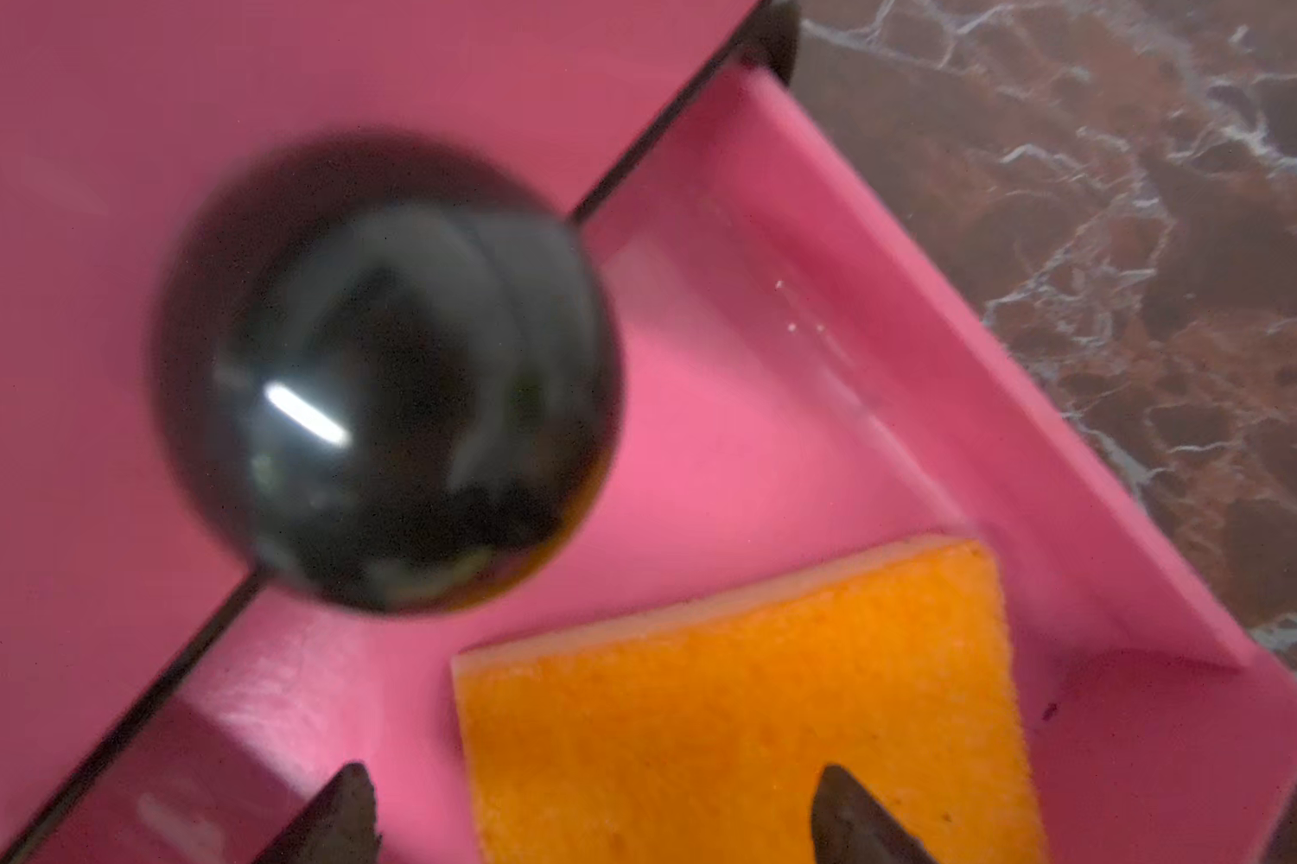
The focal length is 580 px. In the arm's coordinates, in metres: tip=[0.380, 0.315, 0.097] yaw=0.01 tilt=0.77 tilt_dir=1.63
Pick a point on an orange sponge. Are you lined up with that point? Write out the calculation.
Orange sponge: pixel (654, 732)
Where the gripper would land if lowered straight down: (593, 777)
Gap right in the picture ≈ 0.011 m
Gap up in the picture ≈ 0.007 m
Picture right, in the arm's axes = (cos(yaw), sin(yaw)) = (cos(0.01), sin(0.01)) = (1.000, 0.010)
Picture up, in the arm's axes = (-sin(yaw), cos(yaw)) = (-0.010, 1.000)
Move = gap right × picture right + gap up × picture up = 0.011 × (1.000, 0.010) + 0.007 × (-0.010, 1.000) = (0.011, 0.007) m
Target = tip + move = (0.380, 0.315) + (0.011, 0.007) = (0.391, 0.322) m
Length of the move = √(0.011² + 0.007²) = 0.013 m
Lined up (within 0.02 m)? 0.013 < 0.02, so yes
